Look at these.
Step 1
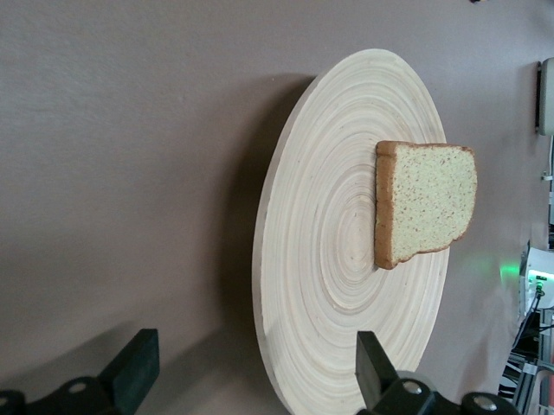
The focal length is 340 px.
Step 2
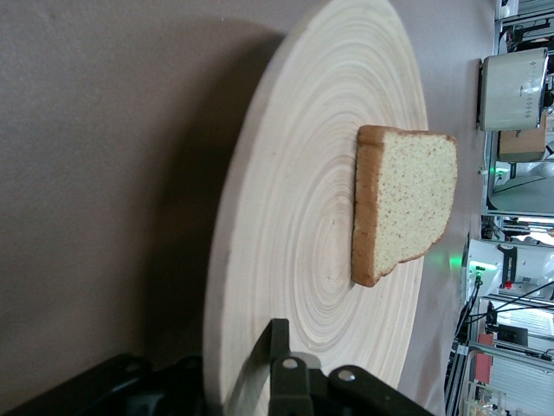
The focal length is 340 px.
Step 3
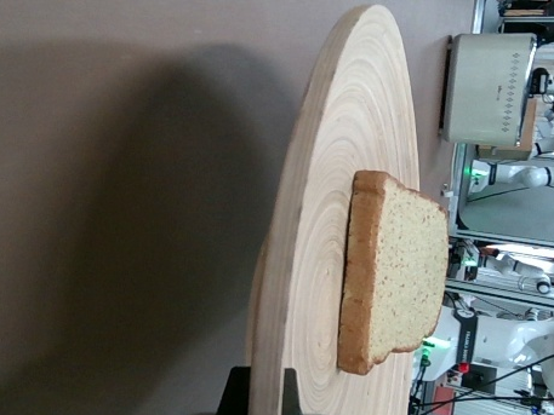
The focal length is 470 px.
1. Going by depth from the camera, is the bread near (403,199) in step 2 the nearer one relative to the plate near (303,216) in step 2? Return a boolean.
false
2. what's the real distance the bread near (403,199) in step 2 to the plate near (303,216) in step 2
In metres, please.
0.109 m
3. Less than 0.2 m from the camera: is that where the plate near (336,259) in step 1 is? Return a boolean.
false
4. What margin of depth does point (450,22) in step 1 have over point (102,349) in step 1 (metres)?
0.315 m
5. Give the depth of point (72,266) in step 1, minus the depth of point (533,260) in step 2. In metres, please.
-0.914 m
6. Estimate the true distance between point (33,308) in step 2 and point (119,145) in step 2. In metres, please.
0.055 m
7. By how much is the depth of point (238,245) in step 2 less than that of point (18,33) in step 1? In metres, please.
0.029 m
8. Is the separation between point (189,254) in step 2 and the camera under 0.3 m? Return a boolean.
true
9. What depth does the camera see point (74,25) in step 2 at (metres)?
0.098 m
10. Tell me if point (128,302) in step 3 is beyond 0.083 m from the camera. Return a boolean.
true
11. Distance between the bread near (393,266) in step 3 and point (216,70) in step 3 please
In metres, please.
0.133 m
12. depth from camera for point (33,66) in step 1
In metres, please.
0.130 m
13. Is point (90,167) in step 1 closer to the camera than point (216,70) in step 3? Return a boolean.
true
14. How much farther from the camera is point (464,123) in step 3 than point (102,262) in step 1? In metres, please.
0.926 m
